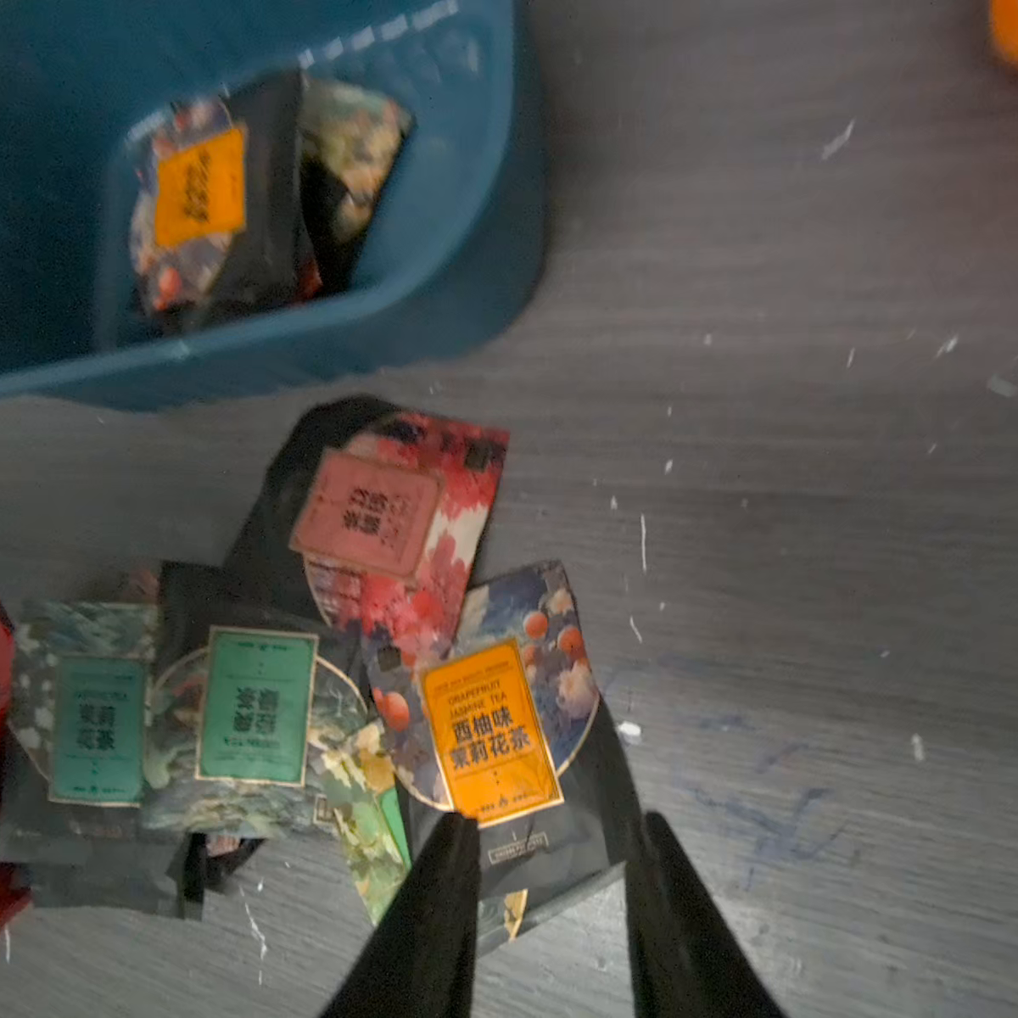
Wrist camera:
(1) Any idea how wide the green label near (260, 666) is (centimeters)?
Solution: 3.7
